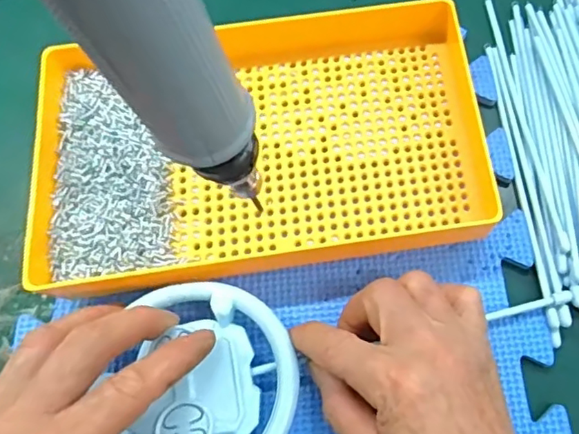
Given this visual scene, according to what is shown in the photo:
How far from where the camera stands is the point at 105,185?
333 millimetres

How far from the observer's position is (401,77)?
33.9 centimetres

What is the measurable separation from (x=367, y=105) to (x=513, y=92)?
0.098m

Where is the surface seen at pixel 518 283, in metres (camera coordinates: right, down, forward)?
(0.133, 0.039, 0.298)

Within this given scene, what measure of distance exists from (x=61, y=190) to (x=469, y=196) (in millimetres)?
227

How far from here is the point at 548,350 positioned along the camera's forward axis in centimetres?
27.5

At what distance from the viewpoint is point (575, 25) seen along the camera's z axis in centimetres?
33.1

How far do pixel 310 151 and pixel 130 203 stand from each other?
103 mm

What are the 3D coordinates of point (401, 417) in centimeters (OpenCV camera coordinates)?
(4.7, 8.3, 22.4)

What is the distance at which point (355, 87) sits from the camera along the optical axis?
34.2cm

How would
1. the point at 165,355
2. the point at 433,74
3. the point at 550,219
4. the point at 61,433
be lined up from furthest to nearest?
1. the point at 433,74
2. the point at 550,219
3. the point at 165,355
4. the point at 61,433

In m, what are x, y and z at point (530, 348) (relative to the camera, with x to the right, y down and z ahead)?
(0.131, 0.072, 0.278)

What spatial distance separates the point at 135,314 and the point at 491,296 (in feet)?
0.597

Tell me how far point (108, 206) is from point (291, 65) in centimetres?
13.8

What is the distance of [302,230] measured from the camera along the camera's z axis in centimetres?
31.6

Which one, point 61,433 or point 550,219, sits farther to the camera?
point 550,219

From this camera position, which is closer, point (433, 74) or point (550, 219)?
point (550, 219)

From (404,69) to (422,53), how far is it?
0.68 inches

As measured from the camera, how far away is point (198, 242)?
0.325m

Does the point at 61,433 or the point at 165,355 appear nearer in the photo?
the point at 61,433

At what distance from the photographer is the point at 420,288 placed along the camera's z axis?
10.40 inches

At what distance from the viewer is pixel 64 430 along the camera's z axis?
231mm

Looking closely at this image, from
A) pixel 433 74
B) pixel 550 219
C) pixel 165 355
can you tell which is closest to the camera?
pixel 165 355
